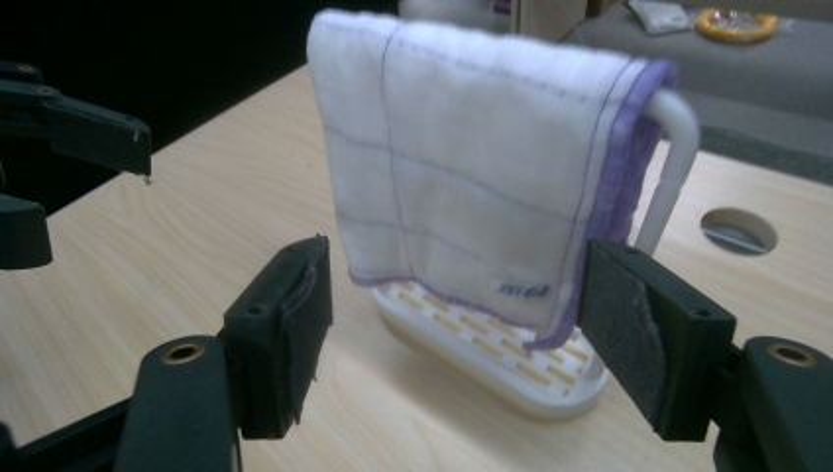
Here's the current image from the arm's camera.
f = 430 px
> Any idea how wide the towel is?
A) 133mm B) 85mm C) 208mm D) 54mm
A)
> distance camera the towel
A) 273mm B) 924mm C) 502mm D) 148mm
D)
